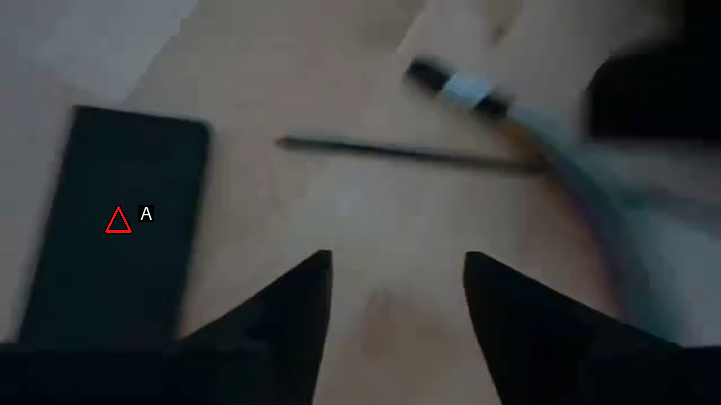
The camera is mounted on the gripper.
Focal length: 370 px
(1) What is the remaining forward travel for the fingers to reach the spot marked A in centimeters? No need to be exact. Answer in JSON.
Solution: {"answer_cm": 3}
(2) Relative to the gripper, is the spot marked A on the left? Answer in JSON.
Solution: {"answer": true}
